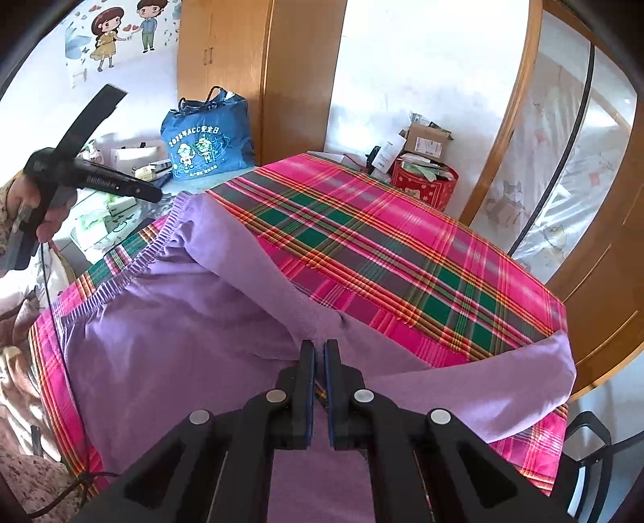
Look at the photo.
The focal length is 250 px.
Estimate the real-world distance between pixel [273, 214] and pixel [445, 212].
Looks like 118.3 cm.
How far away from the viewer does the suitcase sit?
I don't see the suitcase anywhere in the frame.
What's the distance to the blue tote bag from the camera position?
It's roughly 60.6 cm from the lens.
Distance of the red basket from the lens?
It's about 96.1 cm away.
